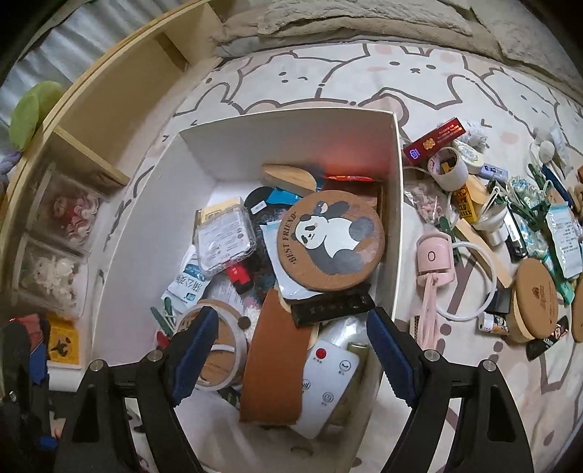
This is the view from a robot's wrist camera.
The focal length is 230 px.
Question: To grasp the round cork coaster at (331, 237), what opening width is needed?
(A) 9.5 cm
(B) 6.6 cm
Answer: A

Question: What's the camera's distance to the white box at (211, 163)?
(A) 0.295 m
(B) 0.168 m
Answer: A

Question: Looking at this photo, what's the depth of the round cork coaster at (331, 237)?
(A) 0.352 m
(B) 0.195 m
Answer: B

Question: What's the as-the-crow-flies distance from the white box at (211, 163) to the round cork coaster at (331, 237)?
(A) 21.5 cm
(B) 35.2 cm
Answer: A

